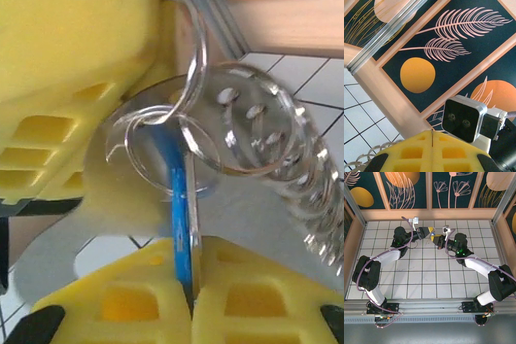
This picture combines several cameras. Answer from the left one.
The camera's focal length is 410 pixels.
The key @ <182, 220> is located 0.02 meters from the end effector's fingertips.
